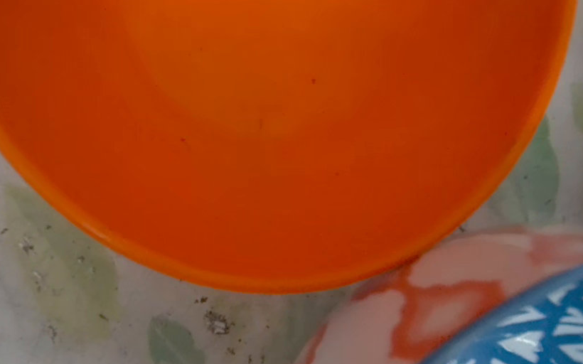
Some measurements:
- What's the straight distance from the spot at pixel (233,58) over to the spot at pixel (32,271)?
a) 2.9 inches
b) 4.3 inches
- a
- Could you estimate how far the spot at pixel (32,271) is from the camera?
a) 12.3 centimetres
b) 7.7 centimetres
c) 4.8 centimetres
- a
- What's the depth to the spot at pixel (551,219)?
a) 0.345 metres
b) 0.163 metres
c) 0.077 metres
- b
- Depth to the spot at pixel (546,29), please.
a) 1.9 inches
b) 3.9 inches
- b
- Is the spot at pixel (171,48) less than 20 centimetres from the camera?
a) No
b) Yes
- b
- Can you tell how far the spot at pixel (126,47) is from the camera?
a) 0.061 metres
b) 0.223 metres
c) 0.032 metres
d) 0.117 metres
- d
